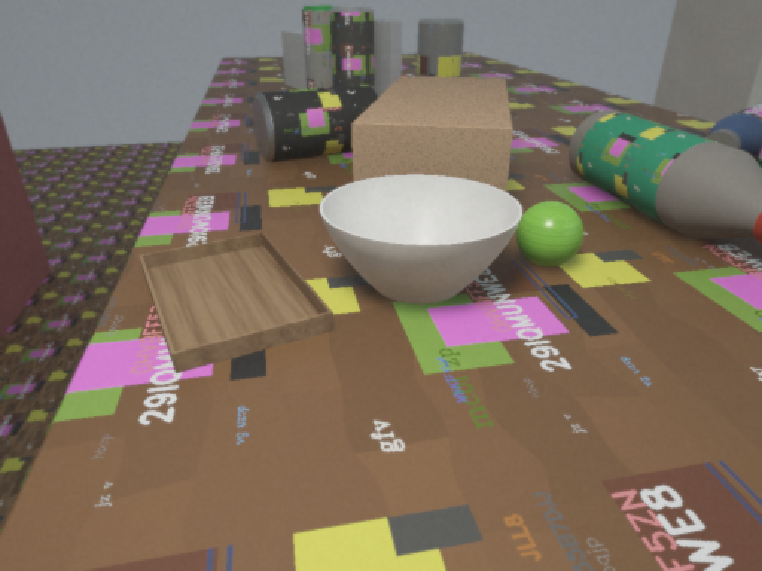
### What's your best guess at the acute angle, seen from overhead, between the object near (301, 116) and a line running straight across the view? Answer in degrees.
26 deg

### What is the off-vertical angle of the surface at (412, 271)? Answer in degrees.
29 deg

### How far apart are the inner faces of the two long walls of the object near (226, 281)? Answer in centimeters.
7cm

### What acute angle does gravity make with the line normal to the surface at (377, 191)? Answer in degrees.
70 deg

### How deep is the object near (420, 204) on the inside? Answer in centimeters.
4cm

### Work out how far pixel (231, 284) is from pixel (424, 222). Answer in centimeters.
13cm

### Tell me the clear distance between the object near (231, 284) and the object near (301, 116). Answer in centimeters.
18cm

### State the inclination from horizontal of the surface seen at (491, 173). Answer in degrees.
90 deg

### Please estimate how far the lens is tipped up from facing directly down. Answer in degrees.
62 deg

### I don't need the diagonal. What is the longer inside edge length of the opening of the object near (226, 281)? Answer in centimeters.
11cm

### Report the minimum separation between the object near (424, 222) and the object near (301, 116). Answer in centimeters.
21cm

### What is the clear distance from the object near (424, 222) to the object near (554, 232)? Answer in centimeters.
2cm

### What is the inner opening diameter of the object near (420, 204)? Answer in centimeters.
11cm

